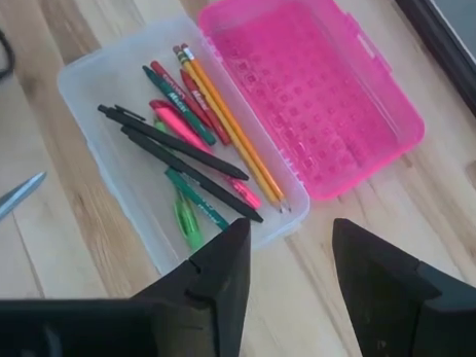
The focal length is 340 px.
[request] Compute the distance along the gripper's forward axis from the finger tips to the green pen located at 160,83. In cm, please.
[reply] 22.5
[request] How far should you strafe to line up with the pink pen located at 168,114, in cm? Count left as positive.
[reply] +9.6
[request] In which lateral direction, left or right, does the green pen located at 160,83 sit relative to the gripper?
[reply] left
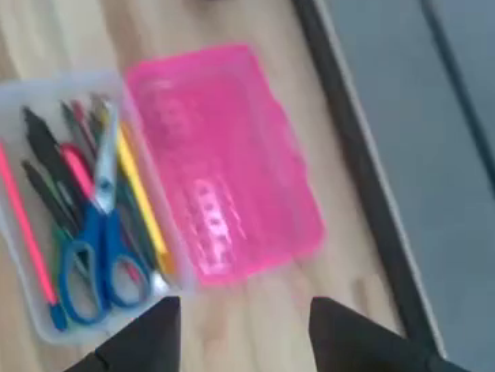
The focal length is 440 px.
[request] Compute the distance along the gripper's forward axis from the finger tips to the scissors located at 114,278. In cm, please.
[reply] 24.9
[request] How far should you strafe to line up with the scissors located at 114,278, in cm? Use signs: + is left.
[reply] +9.0
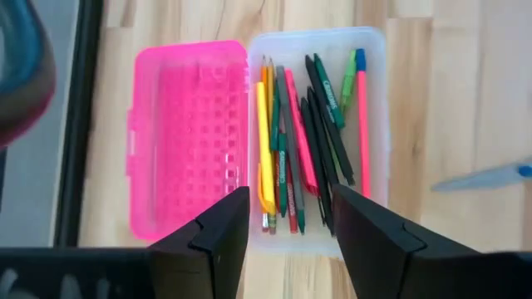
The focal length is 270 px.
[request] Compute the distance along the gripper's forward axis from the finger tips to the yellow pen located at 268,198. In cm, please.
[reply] 14.7
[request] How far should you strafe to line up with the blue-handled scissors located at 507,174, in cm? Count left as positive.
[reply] -21.6
